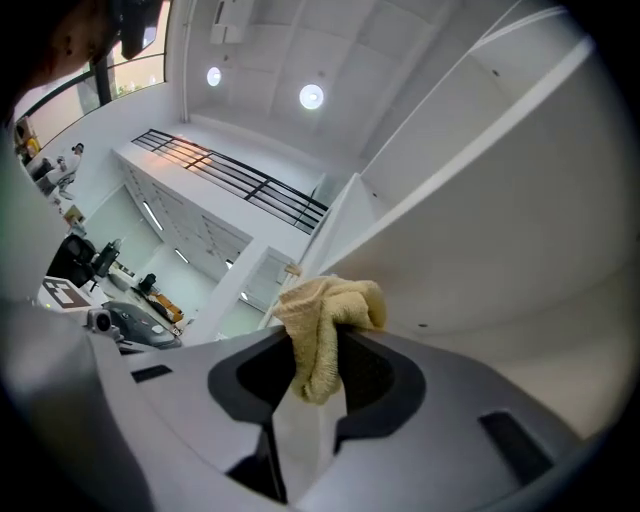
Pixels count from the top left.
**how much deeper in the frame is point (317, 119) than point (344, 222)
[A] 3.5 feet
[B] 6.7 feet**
B

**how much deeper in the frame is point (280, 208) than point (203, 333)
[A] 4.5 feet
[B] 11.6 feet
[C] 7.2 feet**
A

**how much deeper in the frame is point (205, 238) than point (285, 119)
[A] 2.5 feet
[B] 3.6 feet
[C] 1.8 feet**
C

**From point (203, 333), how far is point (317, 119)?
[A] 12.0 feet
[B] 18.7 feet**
A

